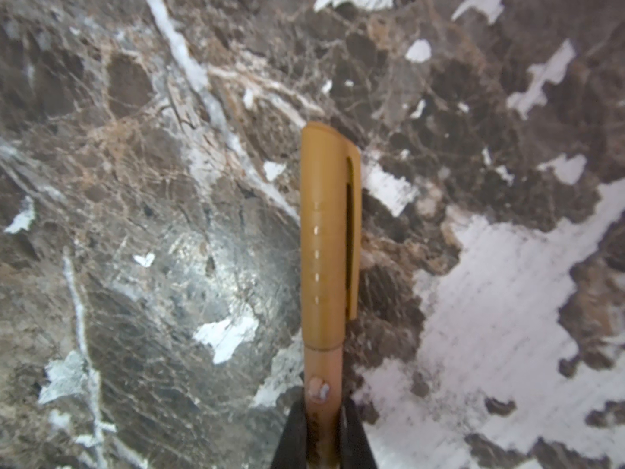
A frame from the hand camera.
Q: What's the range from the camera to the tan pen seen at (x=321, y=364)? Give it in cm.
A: About 8.2 cm
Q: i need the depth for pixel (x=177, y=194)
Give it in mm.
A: About 94 mm
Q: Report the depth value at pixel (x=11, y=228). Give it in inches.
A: About 4.1 in
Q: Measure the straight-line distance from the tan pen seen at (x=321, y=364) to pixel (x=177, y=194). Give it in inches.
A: About 2.6 in
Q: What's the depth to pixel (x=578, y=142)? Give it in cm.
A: About 7.7 cm
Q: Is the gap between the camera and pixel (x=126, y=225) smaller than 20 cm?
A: Yes
